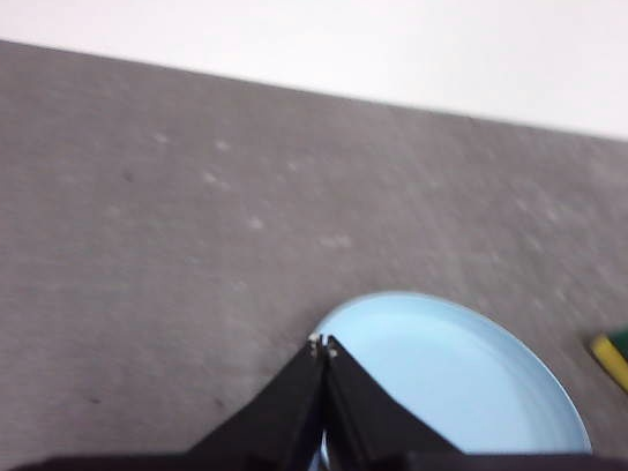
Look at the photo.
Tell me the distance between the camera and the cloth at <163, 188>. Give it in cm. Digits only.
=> no cloth in this image
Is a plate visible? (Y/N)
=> Y
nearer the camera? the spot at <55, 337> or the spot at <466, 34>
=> spot at <55, 337>
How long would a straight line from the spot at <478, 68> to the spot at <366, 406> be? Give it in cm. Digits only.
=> 81.2
